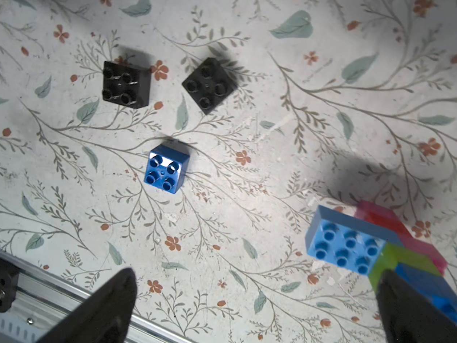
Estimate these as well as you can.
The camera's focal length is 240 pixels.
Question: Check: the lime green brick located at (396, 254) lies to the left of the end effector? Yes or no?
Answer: no

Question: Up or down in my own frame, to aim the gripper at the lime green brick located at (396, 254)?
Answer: down

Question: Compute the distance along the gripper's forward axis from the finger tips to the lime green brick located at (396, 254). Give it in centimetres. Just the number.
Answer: 5.4

